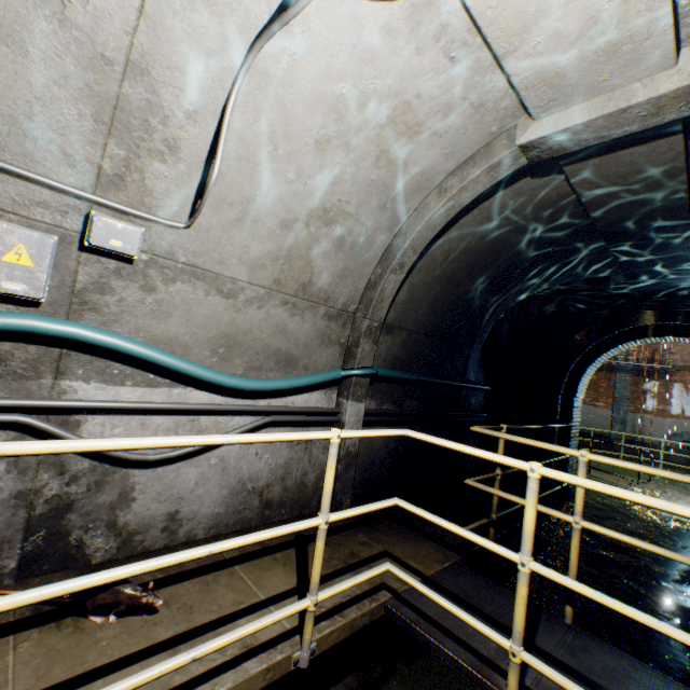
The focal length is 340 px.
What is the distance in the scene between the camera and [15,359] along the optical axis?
6.92ft

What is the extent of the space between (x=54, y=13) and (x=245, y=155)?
1.11 meters

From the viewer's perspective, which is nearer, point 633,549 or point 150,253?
point 150,253

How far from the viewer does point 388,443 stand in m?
4.66

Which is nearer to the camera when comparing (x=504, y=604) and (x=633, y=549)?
(x=504, y=604)

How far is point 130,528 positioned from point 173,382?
1129 millimetres

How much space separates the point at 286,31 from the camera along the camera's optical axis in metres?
2.06

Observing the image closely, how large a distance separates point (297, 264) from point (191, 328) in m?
1.11

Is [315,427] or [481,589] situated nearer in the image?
[481,589]

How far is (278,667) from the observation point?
74.7 inches

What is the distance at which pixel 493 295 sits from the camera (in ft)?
17.7

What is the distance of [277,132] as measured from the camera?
250 centimetres

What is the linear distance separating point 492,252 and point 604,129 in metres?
2.08

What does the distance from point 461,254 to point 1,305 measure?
4.32 meters

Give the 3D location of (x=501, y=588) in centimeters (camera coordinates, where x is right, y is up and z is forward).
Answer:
(132, -204, 289)

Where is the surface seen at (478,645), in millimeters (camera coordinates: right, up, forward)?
(856, -1929, 2217)

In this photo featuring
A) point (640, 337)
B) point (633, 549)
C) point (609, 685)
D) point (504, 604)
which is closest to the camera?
point (609, 685)

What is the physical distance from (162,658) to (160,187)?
9.16ft

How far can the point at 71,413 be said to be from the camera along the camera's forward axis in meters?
2.32

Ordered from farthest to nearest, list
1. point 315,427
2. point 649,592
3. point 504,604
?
point 649,592
point 315,427
point 504,604

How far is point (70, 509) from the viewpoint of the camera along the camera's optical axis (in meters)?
2.35

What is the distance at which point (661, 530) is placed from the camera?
7691 mm

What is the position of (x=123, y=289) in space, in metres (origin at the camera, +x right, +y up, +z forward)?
(-1.56, 0.39, 2.43)
